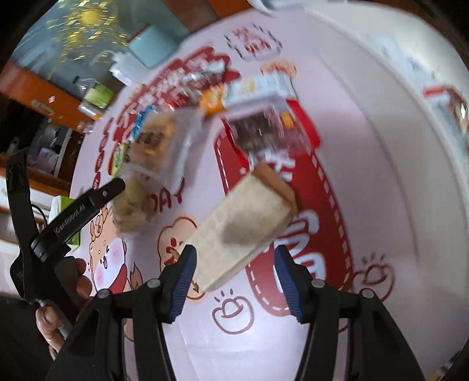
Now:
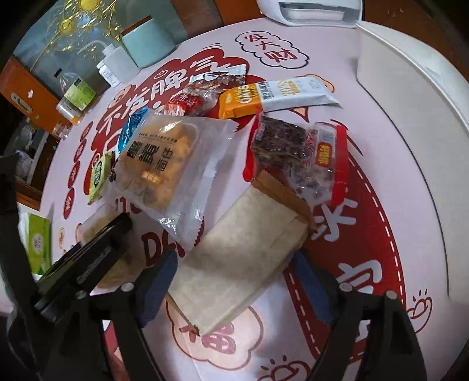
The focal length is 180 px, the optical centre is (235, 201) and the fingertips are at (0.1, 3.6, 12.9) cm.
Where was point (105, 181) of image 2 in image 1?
[123, 163]
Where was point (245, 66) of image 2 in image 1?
[225, 63]
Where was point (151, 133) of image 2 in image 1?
[151, 126]
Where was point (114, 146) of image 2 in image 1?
[129, 136]
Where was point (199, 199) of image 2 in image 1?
[180, 161]
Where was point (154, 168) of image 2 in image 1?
[152, 147]
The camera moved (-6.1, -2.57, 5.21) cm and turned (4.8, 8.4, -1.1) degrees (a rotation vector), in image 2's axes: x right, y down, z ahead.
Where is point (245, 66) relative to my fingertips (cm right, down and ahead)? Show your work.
Same point in image 1: (225, 63)
Lens distortion: too large to triangulate
Depth ~ 19.3 cm
Right of the camera ~ 1.4 cm
Down from the camera ~ -18.5 cm
Offset = (right, down, depth) - fingertips = (1.4, -18.5, 19.3) - (0.1, 3.6, 12.9) = (1.3, -22.1, 6.4) cm
Between the fingers? no
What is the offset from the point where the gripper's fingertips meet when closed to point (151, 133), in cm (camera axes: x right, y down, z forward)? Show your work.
Same point in image 1: (151, 126)
Lens distortion: too large to triangulate
Depth ~ 13.7 cm
Right of the camera ~ -7.4 cm
Down from the camera ~ -6.0 cm
Offset = (right, down, depth) - fingertips = (-7.4, -6.0, 13.7) - (0.1, 3.6, 12.9) = (-7.5, -9.6, 0.8) cm
Between the fingers? no
